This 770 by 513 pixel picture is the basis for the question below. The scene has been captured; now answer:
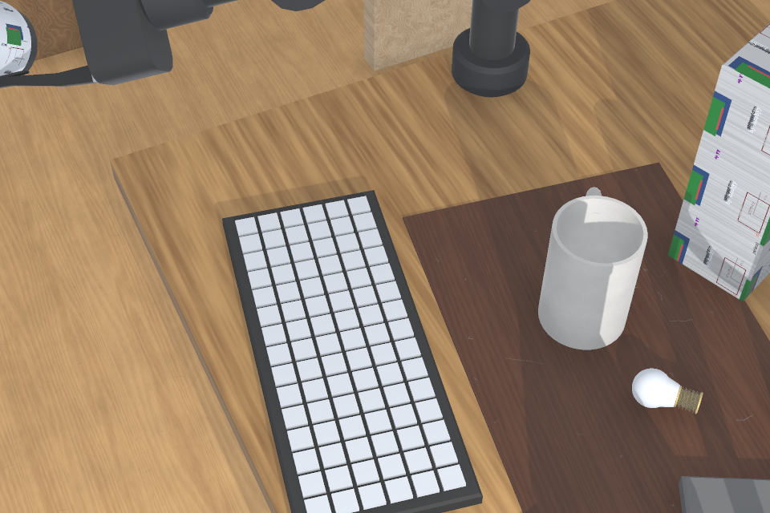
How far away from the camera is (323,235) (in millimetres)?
982

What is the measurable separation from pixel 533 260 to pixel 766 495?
0.27 metres

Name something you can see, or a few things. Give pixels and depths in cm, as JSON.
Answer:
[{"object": "keyboard", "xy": [346, 362], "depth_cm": 90.4}, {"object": "mug", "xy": [586, 288], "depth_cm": 87.2}]

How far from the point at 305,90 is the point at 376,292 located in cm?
126.1

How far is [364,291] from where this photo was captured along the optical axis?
944mm

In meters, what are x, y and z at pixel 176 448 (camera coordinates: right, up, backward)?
(-0.290, -0.267, -1.678)

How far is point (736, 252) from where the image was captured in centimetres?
93.1

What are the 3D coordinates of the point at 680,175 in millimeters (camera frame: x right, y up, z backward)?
(258, 71, -1053)

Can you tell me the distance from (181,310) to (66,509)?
2.532 ft

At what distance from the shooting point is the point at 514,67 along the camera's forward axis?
3.588 ft

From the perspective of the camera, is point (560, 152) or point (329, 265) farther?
point (560, 152)

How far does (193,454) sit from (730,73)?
3.467 ft

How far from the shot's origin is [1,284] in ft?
6.12

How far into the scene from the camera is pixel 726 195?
904mm

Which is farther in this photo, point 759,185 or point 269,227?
point 269,227

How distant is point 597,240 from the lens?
3.044ft

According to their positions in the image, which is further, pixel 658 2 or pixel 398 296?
pixel 658 2

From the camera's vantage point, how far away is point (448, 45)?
222.8 centimetres
